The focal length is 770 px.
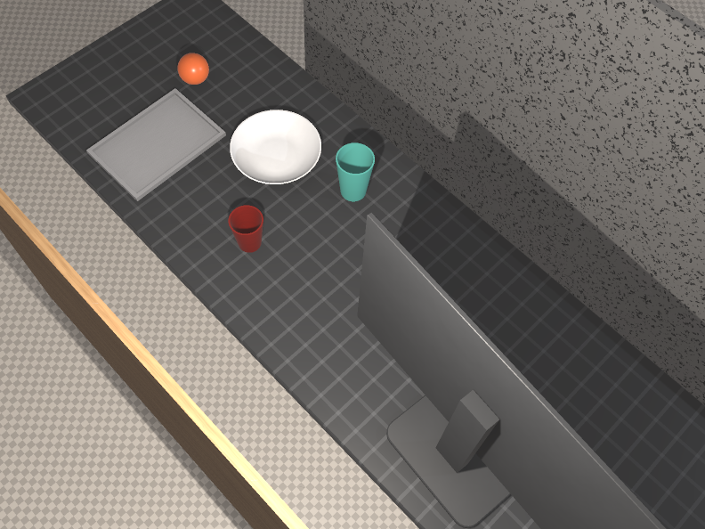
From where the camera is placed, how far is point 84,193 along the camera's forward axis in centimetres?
247.1

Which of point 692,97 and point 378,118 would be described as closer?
point 692,97

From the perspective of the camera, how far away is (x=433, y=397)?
126.7cm

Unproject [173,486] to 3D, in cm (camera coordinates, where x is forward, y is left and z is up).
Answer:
(206.0, 47.9, -59.3)

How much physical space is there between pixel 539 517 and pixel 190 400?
1.864 ft

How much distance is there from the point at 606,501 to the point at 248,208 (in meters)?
0.821

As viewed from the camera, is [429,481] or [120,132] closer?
[429,481]

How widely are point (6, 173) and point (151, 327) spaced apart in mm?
750

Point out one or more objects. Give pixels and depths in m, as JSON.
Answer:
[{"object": "tray", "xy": [156, 143], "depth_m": 1.610}, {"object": "monitor", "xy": [485, 413], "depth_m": 1.082}, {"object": "cup", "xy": [354, 164], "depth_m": 1.543}, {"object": "ball", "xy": [193, 69], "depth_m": 1.636}]

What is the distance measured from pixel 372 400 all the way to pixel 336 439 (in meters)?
0.094

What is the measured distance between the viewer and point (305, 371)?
139.5 centimetres

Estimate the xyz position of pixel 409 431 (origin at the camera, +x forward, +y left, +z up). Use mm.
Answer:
(1341, -100, -290)

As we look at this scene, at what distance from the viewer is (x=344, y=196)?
1.557m

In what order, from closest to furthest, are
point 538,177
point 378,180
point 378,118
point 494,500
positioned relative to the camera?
point 494,500 → point 378,180 → point 538,177 → point 378,118

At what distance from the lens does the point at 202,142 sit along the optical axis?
5.304 ft

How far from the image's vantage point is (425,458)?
1320mm

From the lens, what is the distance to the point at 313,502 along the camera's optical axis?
205.3cm

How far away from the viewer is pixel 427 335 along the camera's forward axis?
1.126 m
